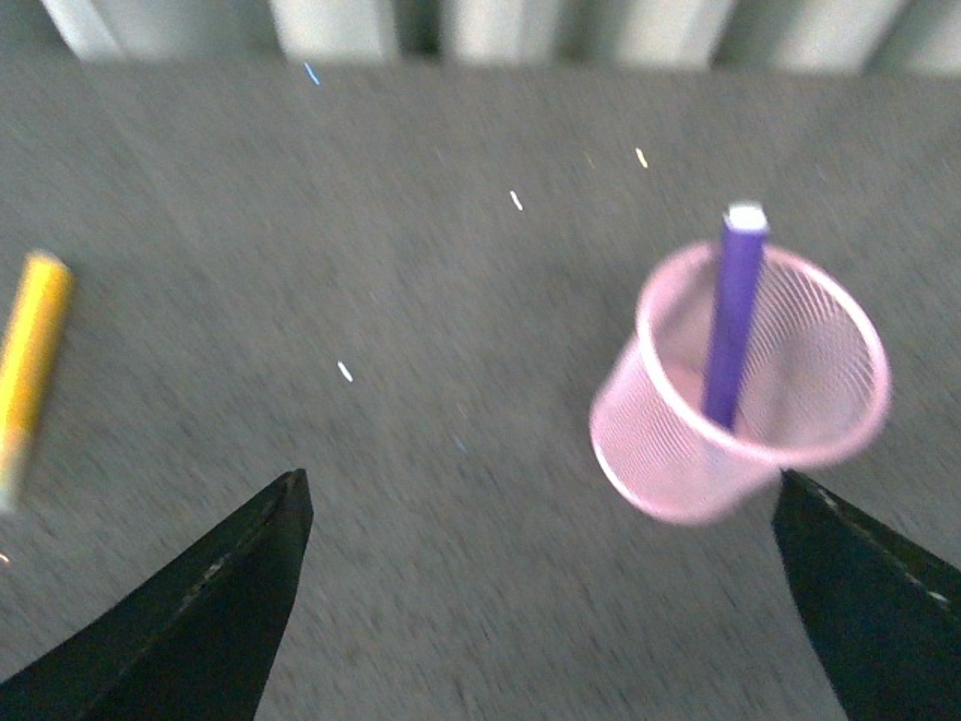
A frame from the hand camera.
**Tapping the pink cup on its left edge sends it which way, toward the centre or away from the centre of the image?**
Away from the centre.

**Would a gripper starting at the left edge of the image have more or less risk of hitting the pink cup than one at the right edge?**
Less.

